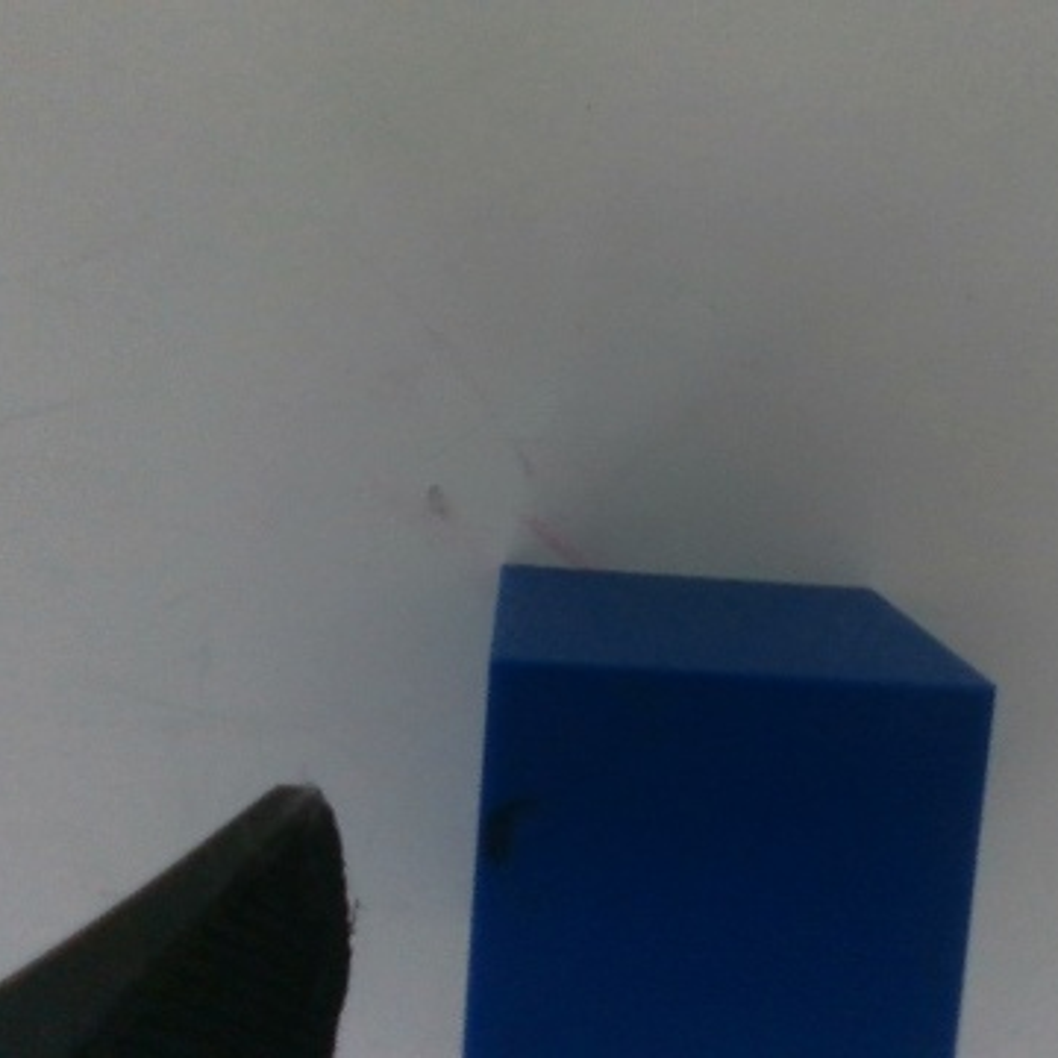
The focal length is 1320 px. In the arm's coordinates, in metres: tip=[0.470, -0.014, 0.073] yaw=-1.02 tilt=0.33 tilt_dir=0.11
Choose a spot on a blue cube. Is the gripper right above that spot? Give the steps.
Blue cube: pixel (724, 809)
Where the gripper would land: (725, 866)
Gap right in the image: about 0.000 m
Gap up in the image: about 0.005 m
Image right, in the arm's axes = (cos(yaw), sin(yaw)) = (cos(-1.02), sin(-1.02)) = (0.523, -0.852)
Image up, in the arm's axes = (-sin(yaw), cos(yaw)) = (0.852, 0.523)
Move = gap right * image right + gap up * image up = 0.000 * (0.523, -0.852) + 0.005 * (0.852, 0.523) = (0.004, 0.003) m
Goal = tip + move = (0.470, -0.014) + (0.004, 0.003) = (0.474, -0.011) m
Distance to move = sqrt(0.004^2 + 0.003^2) = 0.005 m
Lined up (within 0.02 m)? 0.005 < 0.02, so yes
